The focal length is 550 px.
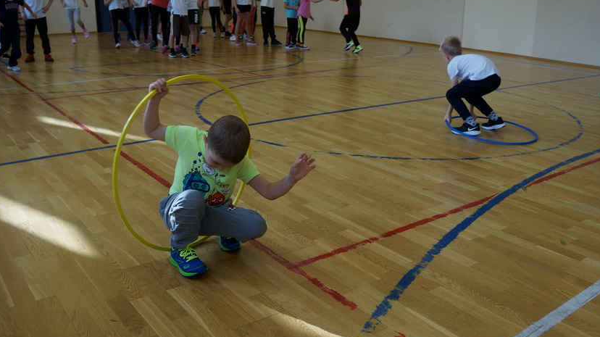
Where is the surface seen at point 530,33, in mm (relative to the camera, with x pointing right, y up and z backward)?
(4642, 2710, -11002)

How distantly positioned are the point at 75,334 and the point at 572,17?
10.6 meters

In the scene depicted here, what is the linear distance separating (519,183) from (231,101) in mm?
3633

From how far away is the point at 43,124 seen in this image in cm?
519

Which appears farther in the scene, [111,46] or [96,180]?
[111,46]

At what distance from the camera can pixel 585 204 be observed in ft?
11.3

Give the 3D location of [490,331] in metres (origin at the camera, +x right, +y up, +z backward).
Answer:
(0.75, -0.64, -2.14)

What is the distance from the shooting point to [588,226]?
314cm

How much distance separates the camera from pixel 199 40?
12500 millimetres

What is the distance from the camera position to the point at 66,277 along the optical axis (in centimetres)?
249

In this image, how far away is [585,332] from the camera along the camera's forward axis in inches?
84.1

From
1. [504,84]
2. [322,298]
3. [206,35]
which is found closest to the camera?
[322,298]

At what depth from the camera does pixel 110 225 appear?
305cm

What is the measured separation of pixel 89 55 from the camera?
33.8 feet

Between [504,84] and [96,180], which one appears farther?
[504,84]

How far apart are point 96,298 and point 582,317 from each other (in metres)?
2.03

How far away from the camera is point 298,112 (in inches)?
231

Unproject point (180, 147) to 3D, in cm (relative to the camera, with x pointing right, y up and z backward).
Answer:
(-55, 10, -253)

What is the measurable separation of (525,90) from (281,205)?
535 cm

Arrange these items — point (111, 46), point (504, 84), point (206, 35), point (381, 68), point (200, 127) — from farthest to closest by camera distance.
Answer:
point (206, 35) → point (111, 46) → point (381, 68) → point (504, 84) → point (200, 127)

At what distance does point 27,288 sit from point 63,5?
1167 centimetres

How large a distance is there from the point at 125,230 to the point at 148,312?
0.88m
